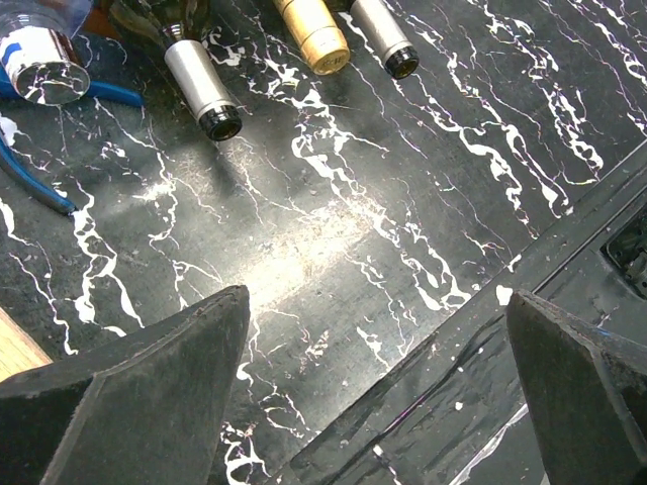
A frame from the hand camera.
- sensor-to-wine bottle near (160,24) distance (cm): 31
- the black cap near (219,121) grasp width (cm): 3
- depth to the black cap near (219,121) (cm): 30
